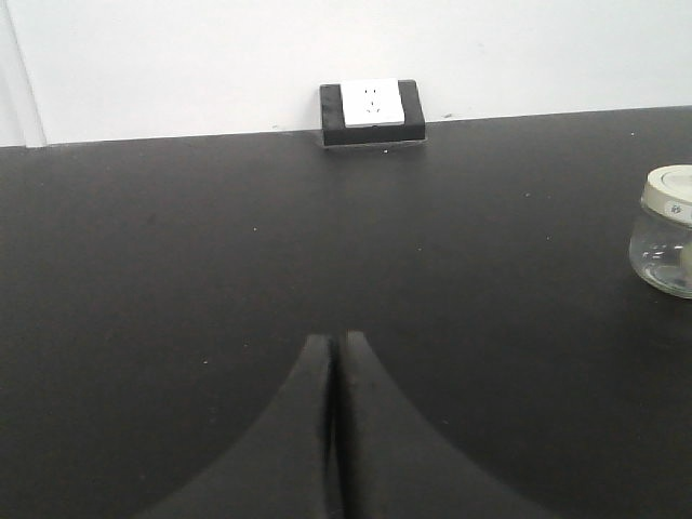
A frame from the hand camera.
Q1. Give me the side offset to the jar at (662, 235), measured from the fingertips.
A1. Right: 239 millimetres.

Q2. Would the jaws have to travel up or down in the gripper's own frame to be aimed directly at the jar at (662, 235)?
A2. Down.

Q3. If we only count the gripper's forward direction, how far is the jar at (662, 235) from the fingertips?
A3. Approx. 253 millimetres.

